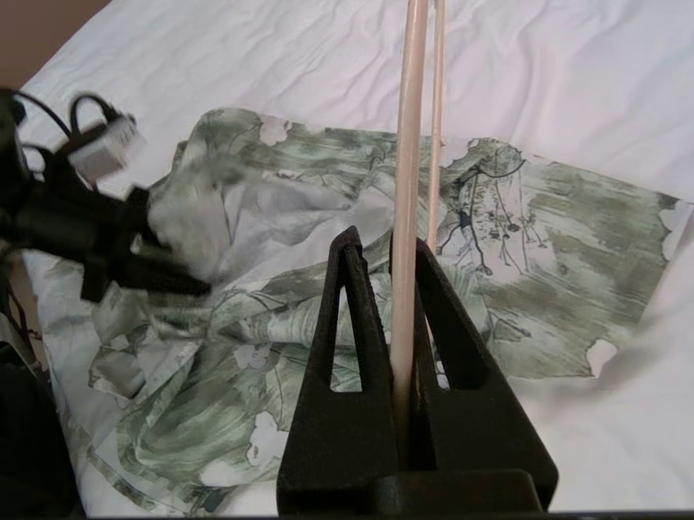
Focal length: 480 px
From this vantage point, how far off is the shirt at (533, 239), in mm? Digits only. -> 333
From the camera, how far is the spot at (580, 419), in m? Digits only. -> 0.285
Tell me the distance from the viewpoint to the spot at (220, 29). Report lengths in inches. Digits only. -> 27.0
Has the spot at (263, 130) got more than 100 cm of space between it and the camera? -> No
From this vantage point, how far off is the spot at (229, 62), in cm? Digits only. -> 63.9
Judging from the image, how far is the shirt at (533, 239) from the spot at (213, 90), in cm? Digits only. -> 47.7
